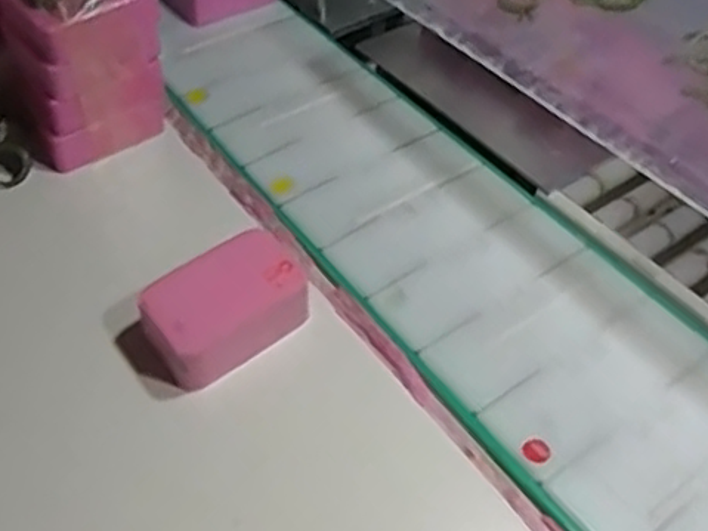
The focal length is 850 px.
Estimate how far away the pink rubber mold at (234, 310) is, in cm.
39.6
